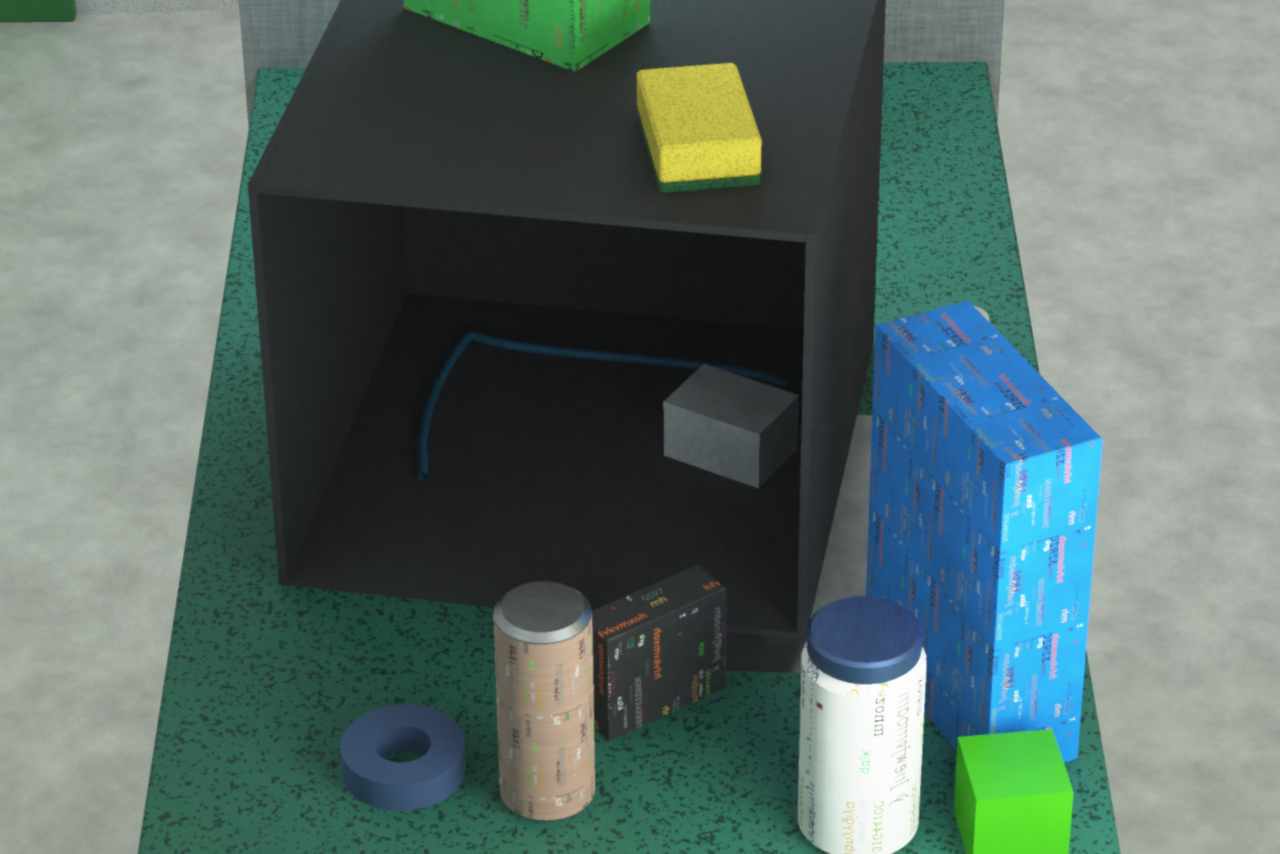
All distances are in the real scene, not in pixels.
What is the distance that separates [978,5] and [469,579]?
2.383ft

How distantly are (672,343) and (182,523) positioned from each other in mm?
1430

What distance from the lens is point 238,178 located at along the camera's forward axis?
4.332 metres

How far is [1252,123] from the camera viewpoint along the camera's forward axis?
4.420m

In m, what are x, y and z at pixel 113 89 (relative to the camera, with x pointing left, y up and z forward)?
(0.636, 0.408, 4.503)

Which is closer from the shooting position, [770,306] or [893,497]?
[893,497]

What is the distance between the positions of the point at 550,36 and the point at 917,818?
50.6 centimetres

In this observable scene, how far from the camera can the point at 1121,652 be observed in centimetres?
360.3

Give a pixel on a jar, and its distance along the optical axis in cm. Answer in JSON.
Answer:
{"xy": [861, 726], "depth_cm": 198.0}

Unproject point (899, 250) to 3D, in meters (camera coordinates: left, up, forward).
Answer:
(-0.177, 0.121, 2.549)

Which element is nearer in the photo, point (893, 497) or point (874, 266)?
point (893, 497)

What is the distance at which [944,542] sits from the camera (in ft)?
6.750

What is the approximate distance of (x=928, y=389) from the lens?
2.027 m

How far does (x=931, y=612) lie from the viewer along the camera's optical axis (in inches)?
82.59

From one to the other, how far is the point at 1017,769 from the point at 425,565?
41.8 cm

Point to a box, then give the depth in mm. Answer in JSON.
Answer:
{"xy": [983, 523], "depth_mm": 2004}

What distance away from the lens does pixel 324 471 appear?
90.99 inches

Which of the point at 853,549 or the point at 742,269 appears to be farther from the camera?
the point at 742,269

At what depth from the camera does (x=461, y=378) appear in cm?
241.5
